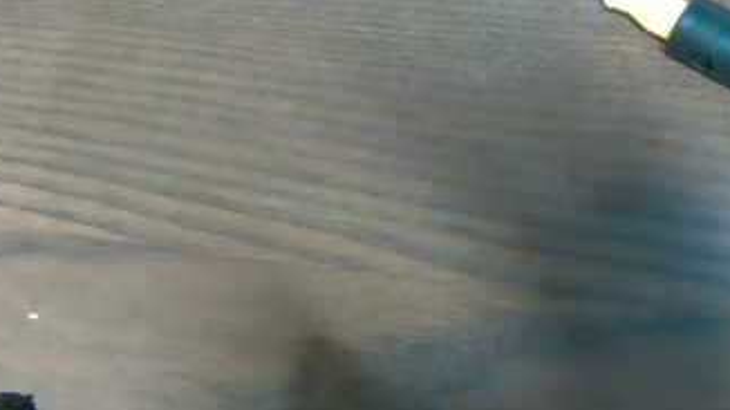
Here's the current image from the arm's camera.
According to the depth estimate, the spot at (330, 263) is 197 millimetres from the camera.
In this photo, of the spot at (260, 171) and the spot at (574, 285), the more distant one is the spot at (260, 171).
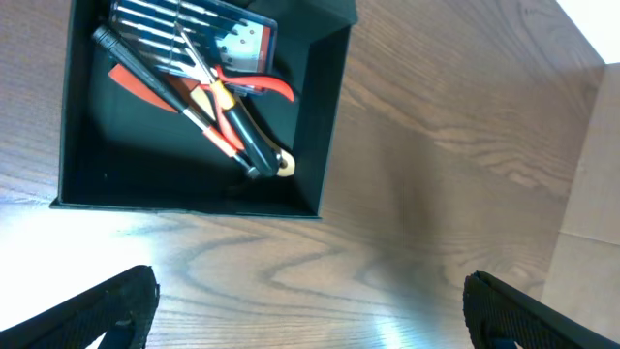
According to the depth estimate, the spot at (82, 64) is 220 millimetres from the camera.
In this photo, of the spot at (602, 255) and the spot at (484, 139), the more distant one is the spot at (602, 255).
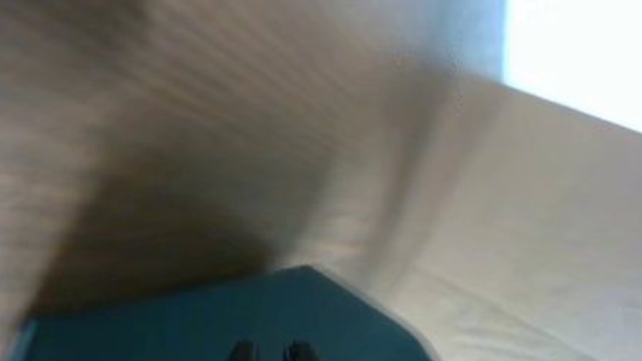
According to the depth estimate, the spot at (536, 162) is 962 millimetres from the camera.
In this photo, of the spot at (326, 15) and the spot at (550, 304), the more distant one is the spot at (550, 304).
